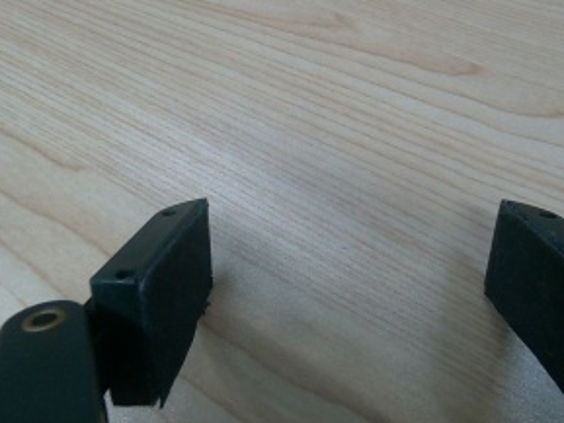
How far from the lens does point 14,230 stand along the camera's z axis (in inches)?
4.65

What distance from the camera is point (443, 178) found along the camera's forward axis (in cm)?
11.7

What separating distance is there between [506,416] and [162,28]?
158mm

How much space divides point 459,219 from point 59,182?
11.3 centimetres

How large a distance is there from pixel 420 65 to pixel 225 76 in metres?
0.065

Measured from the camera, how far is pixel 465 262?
0.105 m

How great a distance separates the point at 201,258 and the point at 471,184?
0.077 meters

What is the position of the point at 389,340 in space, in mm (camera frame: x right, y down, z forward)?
(25, 30, 98)

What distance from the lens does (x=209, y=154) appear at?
0.127 m

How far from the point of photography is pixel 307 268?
0.107m

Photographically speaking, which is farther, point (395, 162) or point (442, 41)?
point (442, 41)

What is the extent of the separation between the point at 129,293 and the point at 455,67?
0.125m

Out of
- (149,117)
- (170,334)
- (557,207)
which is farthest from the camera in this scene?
(149,117)

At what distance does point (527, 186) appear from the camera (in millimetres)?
115

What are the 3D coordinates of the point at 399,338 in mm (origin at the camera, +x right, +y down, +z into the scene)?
(27, 30, 98)

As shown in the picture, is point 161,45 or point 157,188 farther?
point 161,45

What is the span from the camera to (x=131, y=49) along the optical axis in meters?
0.151

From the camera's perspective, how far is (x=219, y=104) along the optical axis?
0.136 m

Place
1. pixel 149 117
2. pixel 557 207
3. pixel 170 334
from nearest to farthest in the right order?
pixel 170 334, pixel 557 207, pixel 149 117

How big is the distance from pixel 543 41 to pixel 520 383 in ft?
0.381

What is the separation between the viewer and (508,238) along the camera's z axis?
8.1 cm

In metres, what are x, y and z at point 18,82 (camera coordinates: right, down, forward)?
(-0.088, -0.043, 0.146)

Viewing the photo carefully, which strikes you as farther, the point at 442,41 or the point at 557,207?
the point at 442,41
